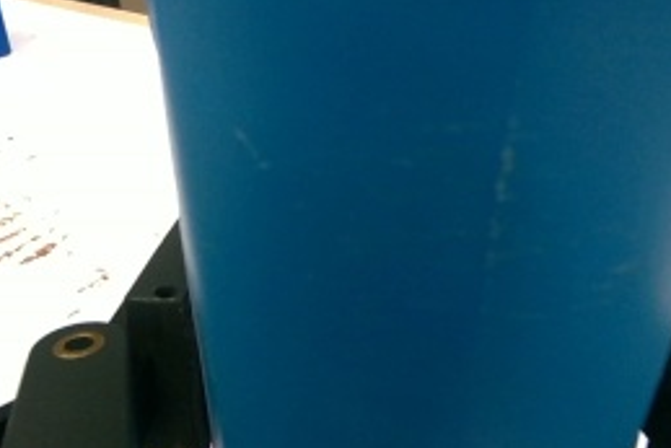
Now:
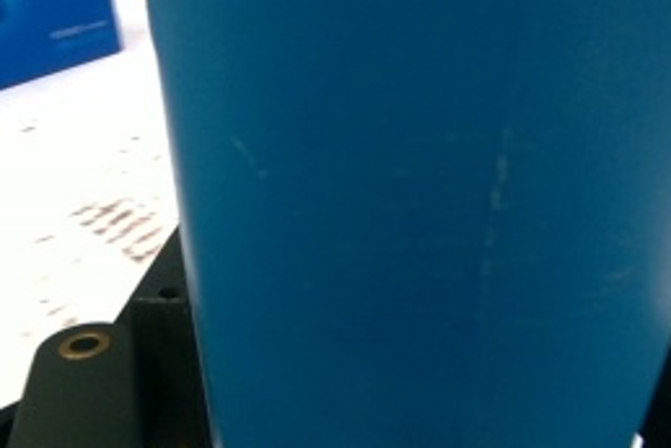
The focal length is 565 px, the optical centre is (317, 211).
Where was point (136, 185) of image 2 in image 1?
[4, 185]
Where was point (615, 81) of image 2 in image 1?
on the gripper
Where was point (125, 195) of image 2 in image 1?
out of view
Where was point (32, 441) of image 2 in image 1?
on the gripper
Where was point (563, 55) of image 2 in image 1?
on the gripper
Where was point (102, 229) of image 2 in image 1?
out of view
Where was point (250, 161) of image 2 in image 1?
on the gripper
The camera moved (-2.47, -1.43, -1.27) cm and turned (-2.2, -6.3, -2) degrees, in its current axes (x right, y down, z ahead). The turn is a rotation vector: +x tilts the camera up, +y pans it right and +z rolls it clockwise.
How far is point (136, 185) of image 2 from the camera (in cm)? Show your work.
Match in image 1: (4, 185)
Lens distortion: small
Corrected for the turn = (4, 185) rotated by (2.2, 6.3, 2) degrees = (81, 156)
Disparity in x = 81 - 136 = -55 px
Pixels from centre = 81 - 317 = -236 px
Depth = (focal length · move right - pixels from centre · move ahead) / disparity = (565 · (-2.47) - (-236) · (-1.27)) / (-55) = (-1395.55 - 299.72) / (-55) = -1695.27 / (-55) = 30.8 cm
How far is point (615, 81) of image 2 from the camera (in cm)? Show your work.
Match in image 1: it moves with the camera, so can't triangulate
Depth by eye ≈ 3.9 cm
